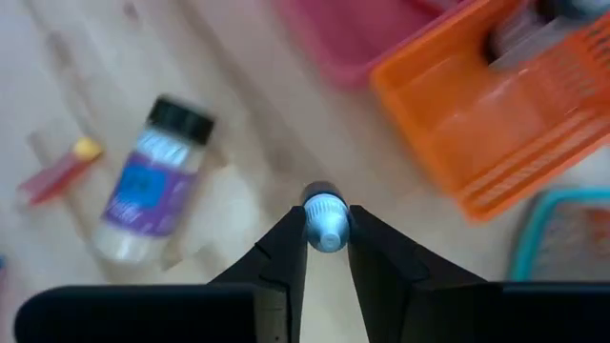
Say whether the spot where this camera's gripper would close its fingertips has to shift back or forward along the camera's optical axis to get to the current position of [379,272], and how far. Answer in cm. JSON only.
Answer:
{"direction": "back", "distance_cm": 3.6}

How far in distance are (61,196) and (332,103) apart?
231 mm

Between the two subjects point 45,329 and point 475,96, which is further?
point 475,96

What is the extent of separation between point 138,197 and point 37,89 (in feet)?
0.51

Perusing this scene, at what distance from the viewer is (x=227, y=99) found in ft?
0.82

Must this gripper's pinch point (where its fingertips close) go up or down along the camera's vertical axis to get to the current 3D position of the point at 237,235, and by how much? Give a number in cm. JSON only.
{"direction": "down", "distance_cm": 3.2}

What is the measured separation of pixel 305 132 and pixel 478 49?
15.0 centimetres

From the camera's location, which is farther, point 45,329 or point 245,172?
point 245,172

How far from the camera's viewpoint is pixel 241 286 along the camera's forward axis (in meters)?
0.04

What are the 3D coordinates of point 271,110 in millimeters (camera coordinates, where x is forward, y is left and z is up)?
(247, 25, 48)

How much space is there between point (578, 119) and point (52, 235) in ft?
1.35

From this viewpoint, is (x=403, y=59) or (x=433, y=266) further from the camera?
(x=403, y=59)

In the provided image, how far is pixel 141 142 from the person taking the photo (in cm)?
20.1

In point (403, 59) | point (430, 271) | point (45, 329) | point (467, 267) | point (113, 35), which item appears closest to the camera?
point (45, 329)

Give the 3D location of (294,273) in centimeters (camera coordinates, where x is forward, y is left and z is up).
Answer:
(6.7, 0.2, -2.3)

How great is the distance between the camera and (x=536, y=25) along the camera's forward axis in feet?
0.60

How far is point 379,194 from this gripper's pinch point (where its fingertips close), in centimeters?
13.8

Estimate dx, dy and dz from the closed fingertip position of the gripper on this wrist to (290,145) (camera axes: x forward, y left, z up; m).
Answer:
(0.135, 0.020, 0.038)

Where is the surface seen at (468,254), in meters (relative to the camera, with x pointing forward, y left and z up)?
(0.231, -0.125, -0.064)

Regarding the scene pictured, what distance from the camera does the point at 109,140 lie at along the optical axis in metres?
0.25

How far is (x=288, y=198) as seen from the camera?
0.24 meters

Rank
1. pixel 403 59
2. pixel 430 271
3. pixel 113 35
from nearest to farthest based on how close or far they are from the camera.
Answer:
pixel 430 271 → pixel 403 59 → pixel 113 35

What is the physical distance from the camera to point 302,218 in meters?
0.09

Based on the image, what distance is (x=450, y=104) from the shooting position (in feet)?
0.79

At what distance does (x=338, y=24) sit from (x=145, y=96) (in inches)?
6.62

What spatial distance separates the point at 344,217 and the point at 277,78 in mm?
176

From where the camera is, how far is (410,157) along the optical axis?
0.785ft
